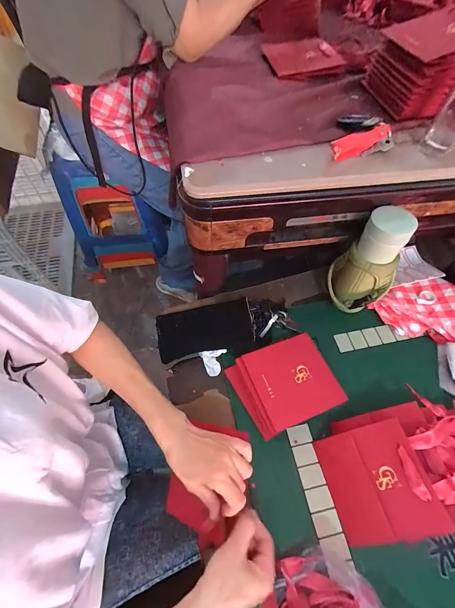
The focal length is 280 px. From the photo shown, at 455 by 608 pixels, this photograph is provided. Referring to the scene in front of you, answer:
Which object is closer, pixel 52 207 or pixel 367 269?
pixel 367 269

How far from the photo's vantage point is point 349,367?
0.55 meters

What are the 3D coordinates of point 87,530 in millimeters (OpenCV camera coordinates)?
(-166, 268, 329)

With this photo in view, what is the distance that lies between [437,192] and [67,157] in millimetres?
914

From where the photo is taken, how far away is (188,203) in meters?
0.42

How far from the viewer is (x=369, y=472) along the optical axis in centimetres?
41.6

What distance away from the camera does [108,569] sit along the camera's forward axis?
41.1cm

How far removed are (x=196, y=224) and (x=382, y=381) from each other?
445mm

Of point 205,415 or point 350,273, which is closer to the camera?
point 205,415

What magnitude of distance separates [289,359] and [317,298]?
17.5cm

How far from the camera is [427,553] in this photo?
0.40 m

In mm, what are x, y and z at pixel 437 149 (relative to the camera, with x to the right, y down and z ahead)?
(331, -243, 448)

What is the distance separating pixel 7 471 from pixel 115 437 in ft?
0.95

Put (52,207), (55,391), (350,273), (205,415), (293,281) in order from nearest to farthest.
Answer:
(55,391), (205,415), (350,273), (293,281), (52,207)

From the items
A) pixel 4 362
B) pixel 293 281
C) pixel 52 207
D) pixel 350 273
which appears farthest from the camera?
pixel 52 207

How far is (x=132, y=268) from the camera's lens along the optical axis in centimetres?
115.0

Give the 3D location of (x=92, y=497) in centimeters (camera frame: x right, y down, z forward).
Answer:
(-20.3, 29.3, 41.9)

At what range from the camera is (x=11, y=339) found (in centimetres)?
29.1

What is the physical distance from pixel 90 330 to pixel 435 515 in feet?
1.69

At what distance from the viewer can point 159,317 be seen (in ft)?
1.95

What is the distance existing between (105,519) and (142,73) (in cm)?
86.5

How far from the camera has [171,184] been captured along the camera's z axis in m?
0.45

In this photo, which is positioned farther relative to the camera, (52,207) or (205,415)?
(52,207)
